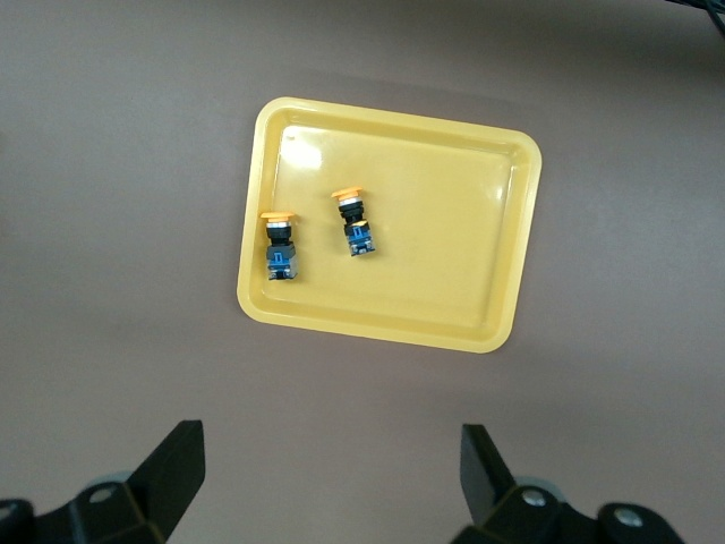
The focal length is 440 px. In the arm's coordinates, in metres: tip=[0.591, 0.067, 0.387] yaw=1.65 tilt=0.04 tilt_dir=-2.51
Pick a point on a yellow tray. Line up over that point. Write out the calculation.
Yellow tray: pixel (449, 186)
Spot straight below the gripper: (360, 294)
Offset right in the picture ≈ 0.111 m
Offset up in the picture ≈ 0.133 m
Picture right, in the arm's axes = (cos(yaw), sin(yaw)) = (cos(1.65), sin(1.65)) = (-0.079, 0.997)
Picture up, in the arm's axes = (-sin(yaw), cos(yaw)) = (-0.997, -0.079)
Move = offset right · picture right + offset up · picture up = 0.111 · (-0.079, 0.997) + 0.133 · (-0.997, -0.079) = (-0.141, 0.100) m
Target = tip + move = (0.591, 0.067) + (-0.141, 0.100) = (0.450, 0.167) m
Length of the move = √((-0.141)² + 0.100²) = 0.173 m
Lined up already (within 0.02 m)? 0.173 ≥ 0.02, so no
